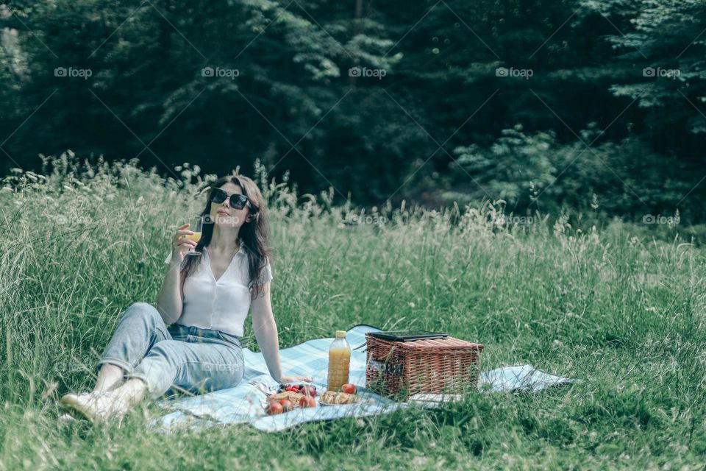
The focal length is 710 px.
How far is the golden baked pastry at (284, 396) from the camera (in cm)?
327.0
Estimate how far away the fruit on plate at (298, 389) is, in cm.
345.1
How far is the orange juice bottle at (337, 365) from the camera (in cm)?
356.2
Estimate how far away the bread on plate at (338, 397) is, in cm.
328.7
